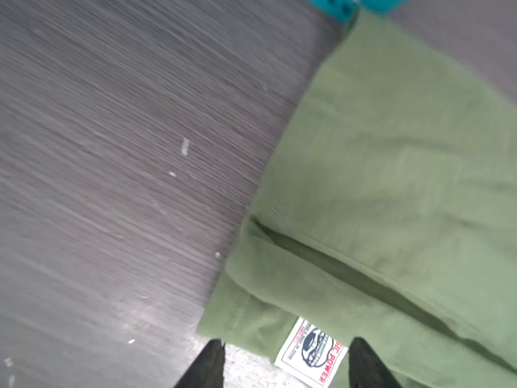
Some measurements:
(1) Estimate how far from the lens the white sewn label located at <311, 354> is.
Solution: About 16.0 cm.
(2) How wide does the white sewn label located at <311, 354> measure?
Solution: About 4.0 cm.
